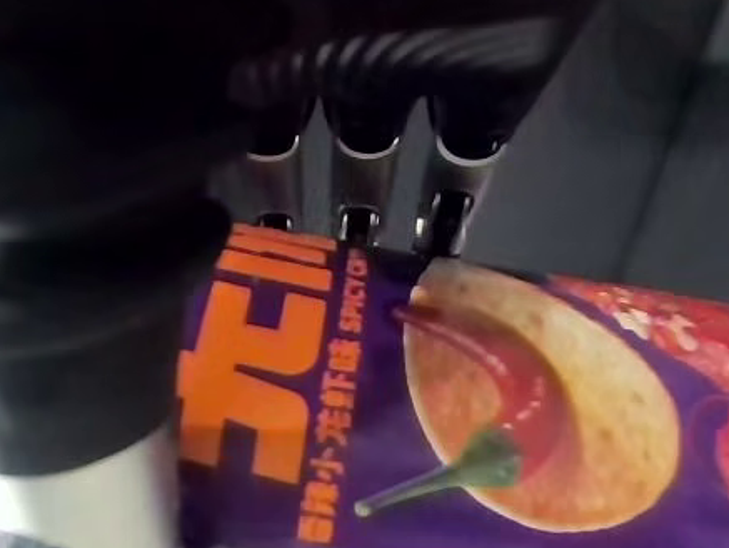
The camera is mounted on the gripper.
<question>how much further is the spot at (728, 355) than the spot at (304, 480) from the cam
(Unit: millimeters) Use a full sentence.</question>
<answer>Depth-wise, the spot at (728, 355) exceeds the spot at (304, 480) by 29 mm.</answer>
<question>quick q: the spot at (437, 456) under 140 mm from the cam? Reply YES or NO.</question>
<answer>YES</answer>
<question>Kindly provide the distance between the spot at (728, 355) and the spot at (437, 456). (Unit: millimeters) Use a full sentence.</question>
<answer>Going straight from the spot at (728, 355) to the spot at (437, 456) covers 64 mm.</answer>
